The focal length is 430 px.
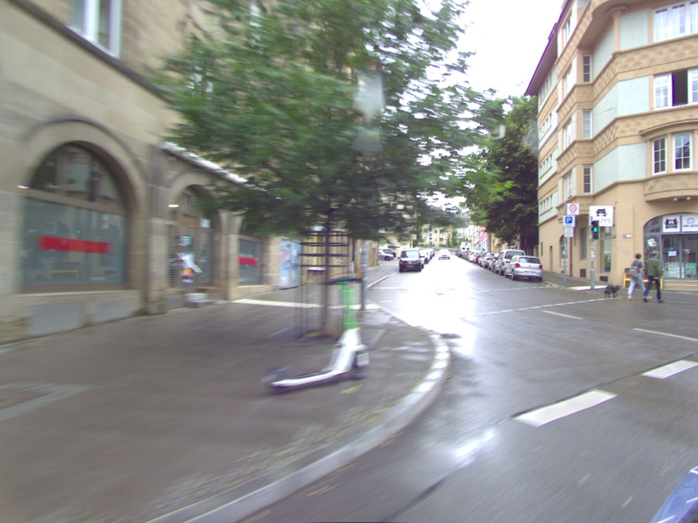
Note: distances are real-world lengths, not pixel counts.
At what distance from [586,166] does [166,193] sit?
23.7 metres

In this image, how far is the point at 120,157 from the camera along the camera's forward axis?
8592 mm

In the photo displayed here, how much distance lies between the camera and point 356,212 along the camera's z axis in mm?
7490

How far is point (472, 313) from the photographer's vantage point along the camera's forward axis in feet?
38.0

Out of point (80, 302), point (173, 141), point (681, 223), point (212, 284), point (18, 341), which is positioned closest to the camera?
point (173, 141)

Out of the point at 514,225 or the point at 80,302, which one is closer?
the point at 80,302

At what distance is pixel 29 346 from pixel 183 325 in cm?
249

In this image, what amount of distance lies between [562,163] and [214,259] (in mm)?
24508

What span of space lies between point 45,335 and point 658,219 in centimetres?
2661

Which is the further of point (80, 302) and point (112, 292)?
point (112, 292)

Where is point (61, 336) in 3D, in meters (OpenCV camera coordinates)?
(-4.64, 1.16, 7.09)

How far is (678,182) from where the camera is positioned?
63.2ft

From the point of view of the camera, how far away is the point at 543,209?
37759 mm

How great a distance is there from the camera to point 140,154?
30.2 ft

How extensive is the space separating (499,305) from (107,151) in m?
10.9

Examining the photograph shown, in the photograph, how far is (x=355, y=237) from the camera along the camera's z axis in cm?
833

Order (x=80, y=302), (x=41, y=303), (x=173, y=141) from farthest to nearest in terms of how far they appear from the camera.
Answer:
(x=80, y=302)
(x=41, y=303)
(x=173, y=141)

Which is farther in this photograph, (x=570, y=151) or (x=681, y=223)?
(x=570, y=151)

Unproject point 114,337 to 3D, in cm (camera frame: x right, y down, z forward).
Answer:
(-378, 118, 705)

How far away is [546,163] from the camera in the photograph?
1443 inches

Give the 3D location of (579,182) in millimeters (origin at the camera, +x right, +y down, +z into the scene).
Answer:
(13439, -4419, 24974)

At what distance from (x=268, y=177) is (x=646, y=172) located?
20.7 m

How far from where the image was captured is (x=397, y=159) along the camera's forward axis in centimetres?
607
